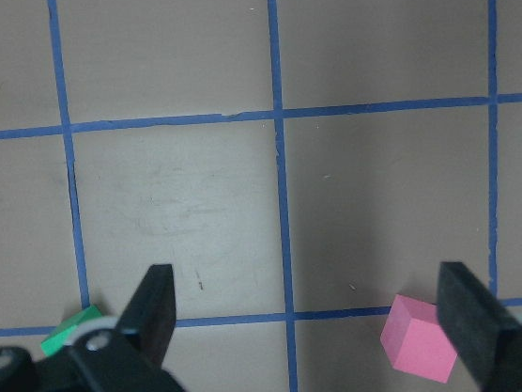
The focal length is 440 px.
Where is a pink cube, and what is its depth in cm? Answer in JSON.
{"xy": [418, 347], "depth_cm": 45.4}
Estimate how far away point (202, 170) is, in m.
0.497
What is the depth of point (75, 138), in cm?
49.3
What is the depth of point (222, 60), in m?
0.483
